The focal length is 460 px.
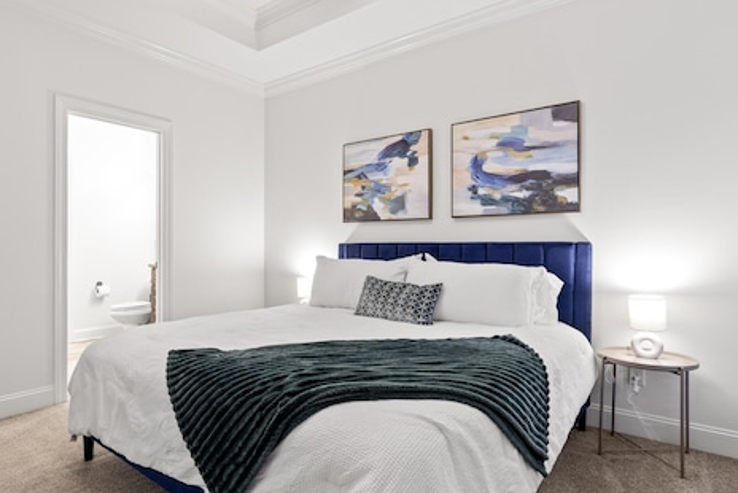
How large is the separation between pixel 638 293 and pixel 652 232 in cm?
36

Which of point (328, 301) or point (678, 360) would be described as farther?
point (328, 301)

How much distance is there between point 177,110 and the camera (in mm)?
3930

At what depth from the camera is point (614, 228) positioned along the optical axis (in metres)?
2.91

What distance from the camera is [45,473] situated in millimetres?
2105

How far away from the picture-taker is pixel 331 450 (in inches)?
44.5

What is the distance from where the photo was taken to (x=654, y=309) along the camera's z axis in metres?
2.55

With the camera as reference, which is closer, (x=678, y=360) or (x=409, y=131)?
(x=678, y=360)

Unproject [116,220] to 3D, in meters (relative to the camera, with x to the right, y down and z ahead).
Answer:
(-3.25, -0.33, 5.70)

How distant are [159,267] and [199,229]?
51 cm

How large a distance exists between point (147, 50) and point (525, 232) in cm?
326

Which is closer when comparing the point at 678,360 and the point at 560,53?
the point at 678,360

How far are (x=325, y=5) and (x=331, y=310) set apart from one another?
2.24 metres

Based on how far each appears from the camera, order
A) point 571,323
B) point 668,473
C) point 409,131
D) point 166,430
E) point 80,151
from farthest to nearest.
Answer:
point 80,151 → point 409,131 → point 571,323 → point 668,473 → point 166,430

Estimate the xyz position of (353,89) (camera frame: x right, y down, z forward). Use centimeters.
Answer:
(-15, -138, 411)

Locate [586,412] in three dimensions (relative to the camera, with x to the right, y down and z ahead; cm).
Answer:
(135, 105, 294)

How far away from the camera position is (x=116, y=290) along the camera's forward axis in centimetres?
568

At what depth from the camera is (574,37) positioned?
10.0 ft

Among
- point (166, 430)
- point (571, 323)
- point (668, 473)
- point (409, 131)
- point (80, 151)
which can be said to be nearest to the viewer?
point (166, 430)

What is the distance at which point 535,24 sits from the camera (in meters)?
3.21

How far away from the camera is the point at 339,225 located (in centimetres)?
420

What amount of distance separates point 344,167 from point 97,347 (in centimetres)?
259

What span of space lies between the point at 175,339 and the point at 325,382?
40.8 inches
